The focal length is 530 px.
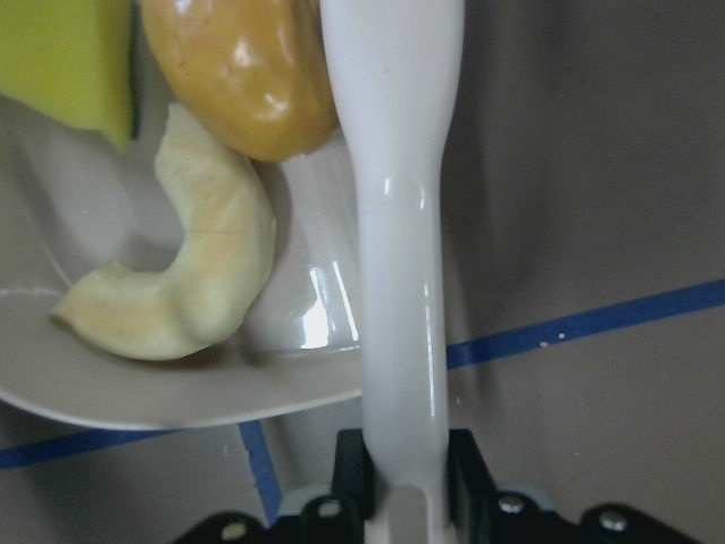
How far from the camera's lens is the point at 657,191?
0.645 ft

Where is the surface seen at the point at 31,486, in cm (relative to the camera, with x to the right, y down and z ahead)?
(-15.5, 10.0, 24.5)

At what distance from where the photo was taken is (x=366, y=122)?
0.138 m

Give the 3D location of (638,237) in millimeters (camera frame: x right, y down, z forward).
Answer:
(105, -13, 200)

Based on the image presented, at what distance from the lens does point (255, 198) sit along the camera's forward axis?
0.194m

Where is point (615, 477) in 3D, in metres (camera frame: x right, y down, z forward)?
(0.103, 0.084, 0.214)

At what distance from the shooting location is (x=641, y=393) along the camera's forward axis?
20.8 cm

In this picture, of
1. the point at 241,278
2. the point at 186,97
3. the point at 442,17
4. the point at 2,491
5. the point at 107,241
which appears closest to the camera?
the point at 442,17

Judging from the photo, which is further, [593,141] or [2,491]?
[2,491]

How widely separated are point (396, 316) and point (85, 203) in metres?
0.155

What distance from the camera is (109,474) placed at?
0.239 meters

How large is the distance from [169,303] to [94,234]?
2.21 inches

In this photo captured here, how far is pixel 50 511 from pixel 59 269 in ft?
0.380

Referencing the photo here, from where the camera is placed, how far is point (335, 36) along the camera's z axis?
13.9 cm

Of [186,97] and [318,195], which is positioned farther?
[318,195]

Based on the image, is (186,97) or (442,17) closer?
(442,17)

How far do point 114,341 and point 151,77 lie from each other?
4.15 inches

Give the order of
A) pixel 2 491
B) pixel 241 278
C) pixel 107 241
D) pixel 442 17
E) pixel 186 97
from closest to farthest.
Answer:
pixel 442 17, pixel 186 97, pixel 241 278, pixel 107 241, pixel 2 491

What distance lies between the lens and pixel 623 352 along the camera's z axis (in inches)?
8.14

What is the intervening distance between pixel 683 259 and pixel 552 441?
0.287 feet

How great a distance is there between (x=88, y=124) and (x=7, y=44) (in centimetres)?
3.7

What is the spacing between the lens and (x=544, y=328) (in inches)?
8.23

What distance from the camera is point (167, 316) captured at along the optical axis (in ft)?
0.643
